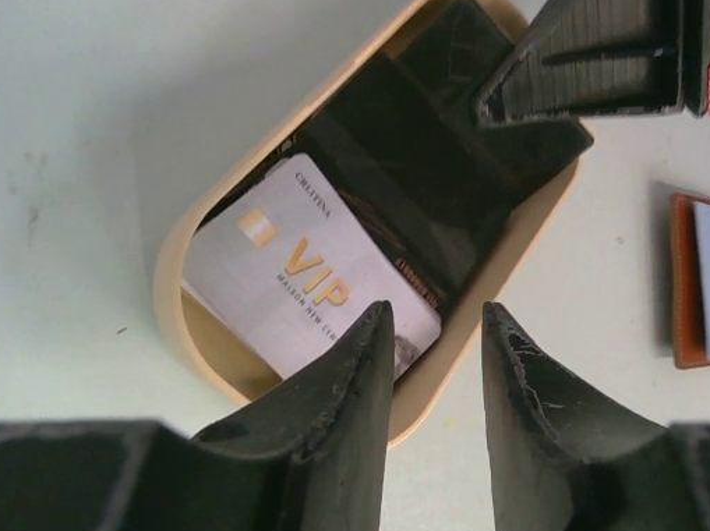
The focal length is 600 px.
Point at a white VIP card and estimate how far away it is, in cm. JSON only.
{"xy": [289, 271], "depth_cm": 19.8}
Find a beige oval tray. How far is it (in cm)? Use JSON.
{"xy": [219, 354], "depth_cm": 19.1}
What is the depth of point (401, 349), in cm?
21.6
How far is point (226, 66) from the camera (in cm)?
22.2
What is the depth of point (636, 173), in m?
0.359
